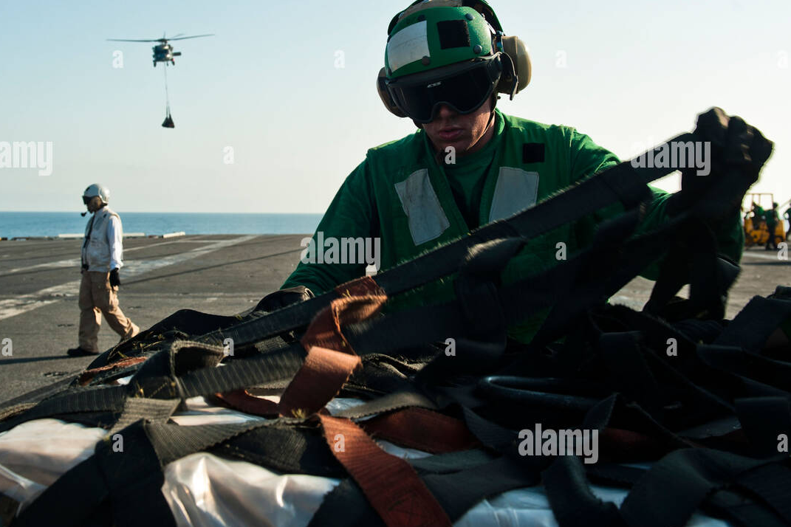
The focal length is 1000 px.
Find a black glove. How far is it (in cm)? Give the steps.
Position in the image: (724, 165)
Edge pixels: (702, 213), (743, 119)
Size in pixels = sqrt((743 - 702)**2 + (213 - 119)**2) = 103 px
Physical size ~ 14.3 cm
Distance from the camera = focal length * physical size / size in pixels = 1000 * 14.3 / 103 = 138.8 cm
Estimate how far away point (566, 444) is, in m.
1.165
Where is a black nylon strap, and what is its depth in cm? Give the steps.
Position in the image: (456, 252)
Edge pixels: (202, 340), (690, 136)
Size in pixels = sqrt((690 - 202)**2 + (340 - 136)**2) = 529 px
Physical size ~ 72.8 cm
Distance from the camera = focal length * physical size / size in pixels = 1000 * 72.8 / 529 = 137.6 cm
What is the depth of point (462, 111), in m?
1.765
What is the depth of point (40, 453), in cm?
108.8
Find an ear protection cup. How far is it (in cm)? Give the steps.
Position in the image: (518, 66)
Edge pixels: (512, 97), (516, 37)
Size in pixels = sqrt((516 - 512)**2 + (97 - 37)**2) = 60 px
Physical size ~ 11.7 cm
Distance from the camera = focal length * physical size / size in pixels = 1000 * 11.7 / 60 = 195.0 cm
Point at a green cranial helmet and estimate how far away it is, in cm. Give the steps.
Position in the image: (448, 58)
Edge pixels: (377, 75), (521, 43)
Size in pixels = sqrt((521 - 377)**2 + (75 - 43)**2) = 148 px
Physical size ~ 25.8 cm
Distance from the camera = focal length * physical size / size in pixels = 1000 * 25.8 / 148 = 174.3 cm
